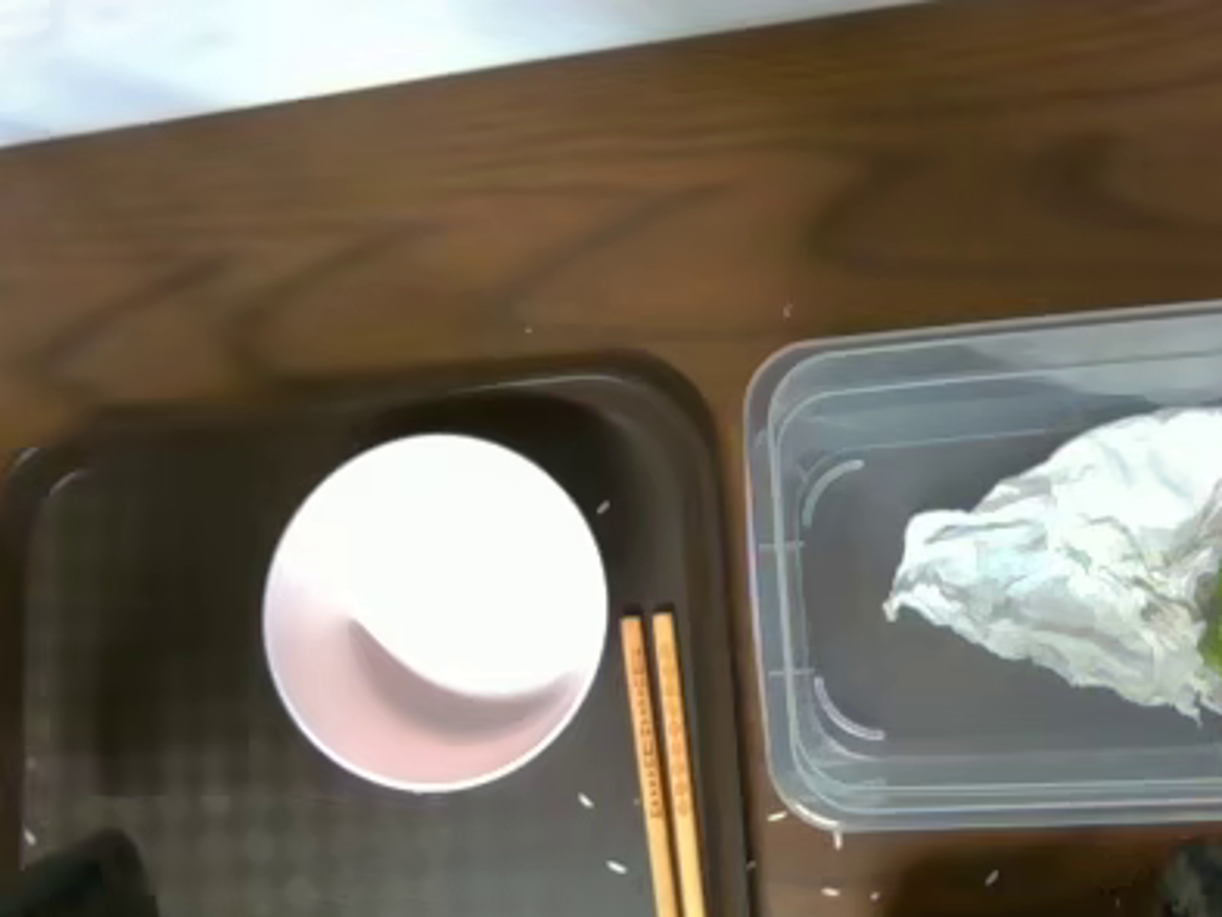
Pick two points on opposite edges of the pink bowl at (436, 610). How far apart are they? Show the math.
Actual span: about 12.0 cm
Opposite edges: (436, 436), (436, 791)
Apparent span = 791 - 436 = 355 px
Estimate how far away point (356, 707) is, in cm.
36.1
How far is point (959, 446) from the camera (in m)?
0.366
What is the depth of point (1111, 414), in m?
0.352
